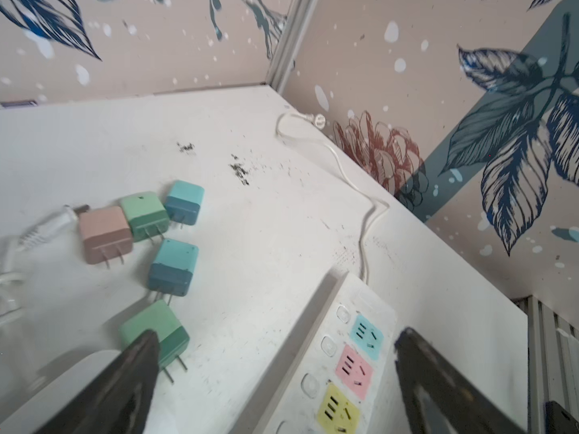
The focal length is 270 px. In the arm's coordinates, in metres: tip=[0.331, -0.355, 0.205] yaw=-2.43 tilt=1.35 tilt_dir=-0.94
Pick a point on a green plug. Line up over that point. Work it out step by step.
Green plug: at (164, 324)
Going straight down, the gripper lands: below the picture
Error right in the picture ≈ -0.040 m
Error up in the picture ≈ 0.070 m
Picture right, in the arm's axes = (cos(yaw), sin(yaw)) = (cos(-2.43), sin(-2.43)) = (-0.757, -0.653)
Picture up, in the arm's axes = (-sin(yaw), cos(yaw)) = (0.653, -0.757)
Move = error right × picture right + error up × picture up = -0.040 × (-0.757, -0.653) + 0.070 × (0.653, -0.757) = (0.076, -0.027) m
New position = tip + move = (0.331, -0.355) + (0.076, -0.027) = (0.407, -0.382) m
Distance to move = √(0.076² + (-0.027)²) = 0.081 m
Already lined up (within 0.02 m)? 0.081 ≥ 0.02, so no
